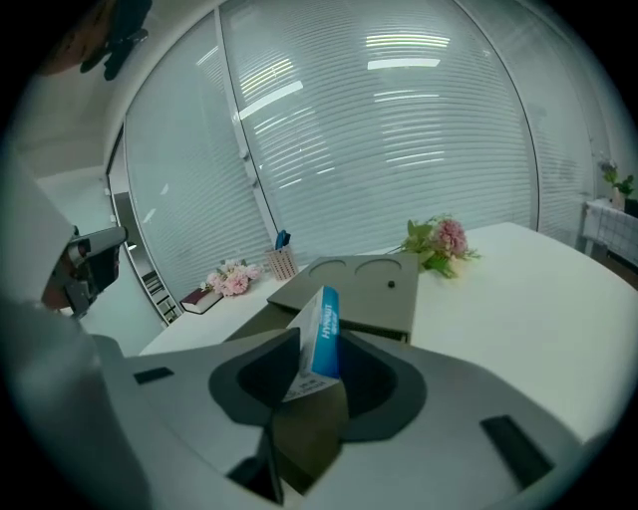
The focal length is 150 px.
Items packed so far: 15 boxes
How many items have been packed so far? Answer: 15 boxes
Could you estimate how far the grey box at <364, 290> is from the camera (cm)? Use a full sentence. Answer: From the lens, the grey box at <364, 290> is about 21.1 cm away.
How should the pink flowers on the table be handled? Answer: Hold them gently by the stems so the petals aren't crushed.
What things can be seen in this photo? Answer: Flowers, a pen holder, a book, boxes, a white table, glass panels with blinds
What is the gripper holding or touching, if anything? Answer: A small blue and white box
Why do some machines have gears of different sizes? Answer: Gears of different sizes let a machine trade turning speed for turning force, or the other way around.
Distance from camera: which is greater, the spot at <215, 333> or the spot at <321, 334>? Use a full sentence. Answer: Of the spot at <215, 333> and the spot at <321, 334>, the camera is farther from the spot at <215, 333>.
Find the distance between the spot at <314, 173> and the camera. Give it in cm. Use a full sentence. Answer: Along the camera's viewing axis, the spot at <314, 173> is 42.1 cm out.
